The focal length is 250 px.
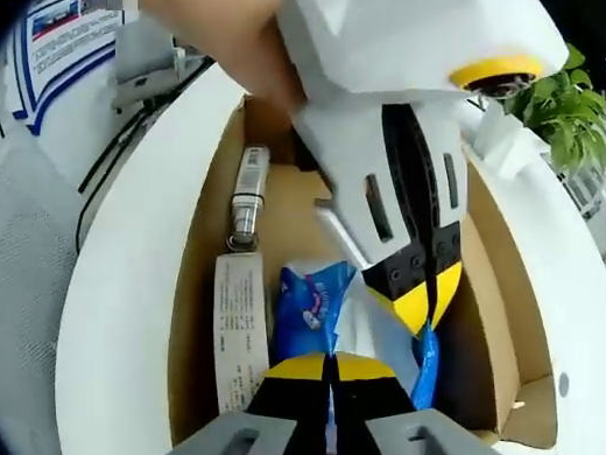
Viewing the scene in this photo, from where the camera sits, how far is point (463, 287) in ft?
0.39

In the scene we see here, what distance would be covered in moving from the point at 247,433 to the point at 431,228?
0.350 feet

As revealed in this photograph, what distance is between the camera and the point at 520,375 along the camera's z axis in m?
0.14

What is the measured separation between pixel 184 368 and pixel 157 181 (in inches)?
9.47

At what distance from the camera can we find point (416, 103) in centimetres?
8.3

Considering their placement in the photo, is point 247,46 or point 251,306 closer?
point 247,46

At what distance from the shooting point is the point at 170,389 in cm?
7.2

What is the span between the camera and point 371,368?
8.3 cm

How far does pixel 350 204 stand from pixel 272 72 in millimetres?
57

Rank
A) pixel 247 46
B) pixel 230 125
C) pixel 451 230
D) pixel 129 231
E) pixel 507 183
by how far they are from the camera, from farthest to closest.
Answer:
1. pixel 507 183
2. pixel 129 231
3. pixel 230 125
4. pixel 451 230
5. pixel 247 46

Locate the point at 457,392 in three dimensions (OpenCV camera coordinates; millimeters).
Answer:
(89, 97, 99)

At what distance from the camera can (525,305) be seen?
0.17m

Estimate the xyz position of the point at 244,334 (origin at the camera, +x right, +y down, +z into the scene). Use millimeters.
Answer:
(-31, 53, 113)

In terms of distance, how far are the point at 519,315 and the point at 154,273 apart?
0.37m

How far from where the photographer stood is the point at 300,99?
75 mm

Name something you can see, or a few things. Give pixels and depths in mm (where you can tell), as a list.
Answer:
- small bottle (246, 197): 211 mm
- white printed slip (237, 330): 113 mm
- white worktop (114, 319)
- blue pack (307, 306): 141 mm

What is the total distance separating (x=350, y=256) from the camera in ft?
0.31
